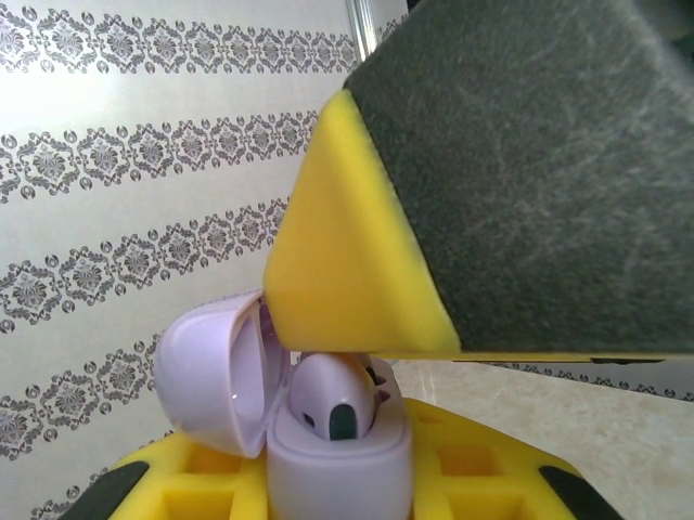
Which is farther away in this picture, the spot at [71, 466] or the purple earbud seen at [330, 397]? The spot at [71, 466] is the farther one.
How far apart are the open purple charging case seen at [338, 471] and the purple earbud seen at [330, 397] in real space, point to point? It comes to 1.0cm.
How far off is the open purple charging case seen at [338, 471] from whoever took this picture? About 5.3cm from the camera.
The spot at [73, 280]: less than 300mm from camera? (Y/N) N
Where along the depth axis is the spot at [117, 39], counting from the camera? 53.3cm or so.
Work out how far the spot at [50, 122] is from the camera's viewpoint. Around 48.2cm.
